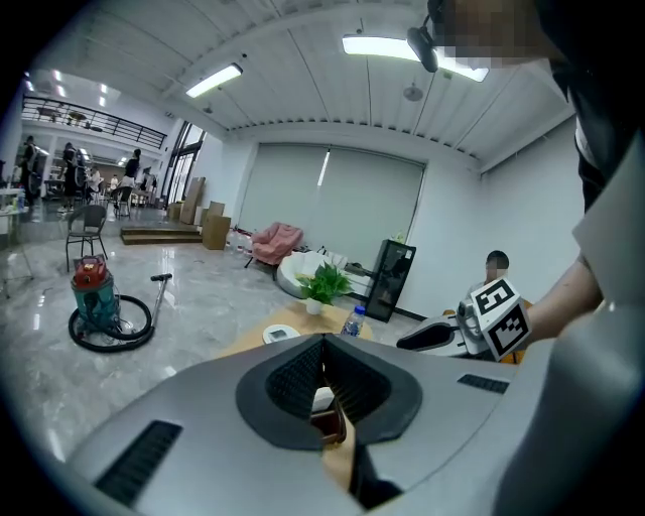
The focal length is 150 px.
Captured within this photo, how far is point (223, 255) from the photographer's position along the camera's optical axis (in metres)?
2.618

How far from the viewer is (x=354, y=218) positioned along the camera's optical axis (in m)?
2.530

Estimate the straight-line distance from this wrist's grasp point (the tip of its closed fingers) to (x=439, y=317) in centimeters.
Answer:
23.8

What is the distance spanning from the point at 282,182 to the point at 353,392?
3.291 m

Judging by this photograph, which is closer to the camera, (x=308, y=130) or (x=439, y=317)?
(x=439, y=317)

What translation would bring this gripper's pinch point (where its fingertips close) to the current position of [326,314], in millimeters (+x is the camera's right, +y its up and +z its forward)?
(27, -267, 732)

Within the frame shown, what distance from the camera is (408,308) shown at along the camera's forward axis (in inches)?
87.81

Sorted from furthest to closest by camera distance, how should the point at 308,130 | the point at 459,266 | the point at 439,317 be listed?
the point at 308,130 > the point at 459,266 > the point at 439,317

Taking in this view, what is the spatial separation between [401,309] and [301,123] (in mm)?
3792

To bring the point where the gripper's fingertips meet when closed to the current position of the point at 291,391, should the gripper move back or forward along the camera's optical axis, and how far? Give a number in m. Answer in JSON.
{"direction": "back", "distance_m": 0.042}

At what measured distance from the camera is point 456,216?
189.4 cm

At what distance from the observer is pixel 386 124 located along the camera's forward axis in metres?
1.851

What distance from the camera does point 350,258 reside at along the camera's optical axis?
260.1cm

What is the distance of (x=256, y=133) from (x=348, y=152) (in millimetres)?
2025

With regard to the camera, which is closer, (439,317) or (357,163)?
(439,317)

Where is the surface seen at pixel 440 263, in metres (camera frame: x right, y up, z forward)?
(1.907, -0.068, 2.031)

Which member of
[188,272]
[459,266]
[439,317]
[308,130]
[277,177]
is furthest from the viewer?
[277,177]

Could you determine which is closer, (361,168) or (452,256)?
(452,256)

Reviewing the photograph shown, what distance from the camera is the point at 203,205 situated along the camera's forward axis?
3.258 m

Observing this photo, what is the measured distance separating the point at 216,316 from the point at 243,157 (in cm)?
337.2

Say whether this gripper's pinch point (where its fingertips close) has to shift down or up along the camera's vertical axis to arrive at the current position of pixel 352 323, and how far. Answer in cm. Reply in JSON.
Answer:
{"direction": "down", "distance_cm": 19.1}

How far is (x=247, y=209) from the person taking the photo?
3101mm

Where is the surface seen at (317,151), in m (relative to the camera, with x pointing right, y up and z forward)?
(-0.036, 2.085, 2.586)

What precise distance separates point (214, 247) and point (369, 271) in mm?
3027

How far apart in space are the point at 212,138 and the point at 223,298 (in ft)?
15.184

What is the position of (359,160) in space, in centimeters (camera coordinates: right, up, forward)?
(70.5, 176.7, 240.3)

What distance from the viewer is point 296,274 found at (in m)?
2.169
